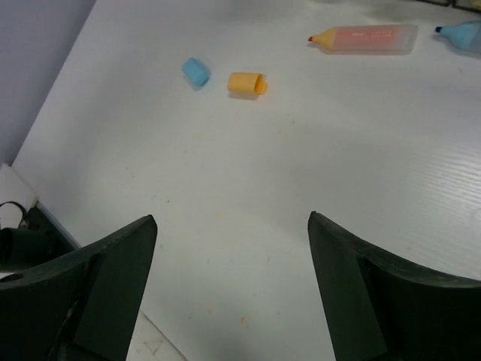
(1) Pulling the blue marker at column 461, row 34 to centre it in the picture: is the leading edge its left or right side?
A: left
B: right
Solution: A
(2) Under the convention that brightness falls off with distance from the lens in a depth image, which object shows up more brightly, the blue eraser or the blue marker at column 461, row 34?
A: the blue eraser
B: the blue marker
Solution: B
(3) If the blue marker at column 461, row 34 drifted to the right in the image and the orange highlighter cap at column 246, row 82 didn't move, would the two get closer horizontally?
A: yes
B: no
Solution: B
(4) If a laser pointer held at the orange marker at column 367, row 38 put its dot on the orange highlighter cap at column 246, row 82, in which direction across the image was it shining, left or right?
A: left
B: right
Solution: A
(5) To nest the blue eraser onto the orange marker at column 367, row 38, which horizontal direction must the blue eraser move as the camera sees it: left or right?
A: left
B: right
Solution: B
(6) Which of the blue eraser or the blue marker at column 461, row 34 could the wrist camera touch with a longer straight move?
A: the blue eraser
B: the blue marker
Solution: A
